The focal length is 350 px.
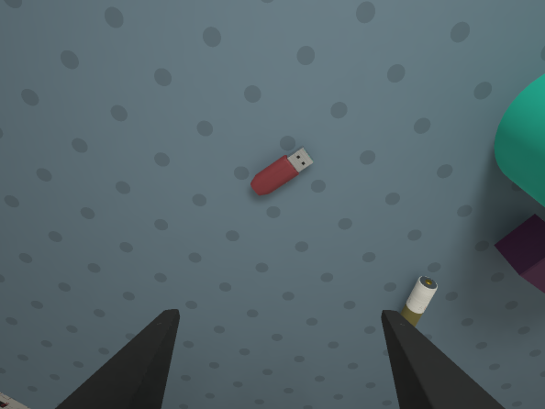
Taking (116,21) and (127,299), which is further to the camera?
(127,299)

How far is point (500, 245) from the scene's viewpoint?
0.801 feet

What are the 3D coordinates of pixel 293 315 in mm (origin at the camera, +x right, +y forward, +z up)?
(17, 293, -93)

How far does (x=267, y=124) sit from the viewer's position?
0.21m

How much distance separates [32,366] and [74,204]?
0.681 ft

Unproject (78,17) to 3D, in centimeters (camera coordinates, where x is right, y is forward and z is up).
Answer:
(-10.2, 18.3, 9.8)

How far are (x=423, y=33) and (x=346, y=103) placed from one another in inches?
2.04

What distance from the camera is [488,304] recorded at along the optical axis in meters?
0.28

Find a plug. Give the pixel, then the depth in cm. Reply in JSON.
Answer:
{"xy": [281, 171], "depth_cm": 21.4}

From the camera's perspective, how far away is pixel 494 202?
0.23 meters

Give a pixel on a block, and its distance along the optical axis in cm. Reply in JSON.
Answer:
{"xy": [539, 255], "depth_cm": 21.7}

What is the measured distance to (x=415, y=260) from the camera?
0.851 feet

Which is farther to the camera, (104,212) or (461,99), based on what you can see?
(104,212)

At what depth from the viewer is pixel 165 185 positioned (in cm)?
23.3

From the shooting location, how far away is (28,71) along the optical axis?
7.79 inches

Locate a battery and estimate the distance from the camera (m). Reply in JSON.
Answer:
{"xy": [418, 299], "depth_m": 0.262}

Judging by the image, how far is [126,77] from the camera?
198 mm

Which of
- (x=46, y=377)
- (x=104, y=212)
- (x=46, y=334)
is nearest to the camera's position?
(x=104, y=212)

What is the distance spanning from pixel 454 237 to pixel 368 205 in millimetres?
70

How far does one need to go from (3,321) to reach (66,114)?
0.708 ft
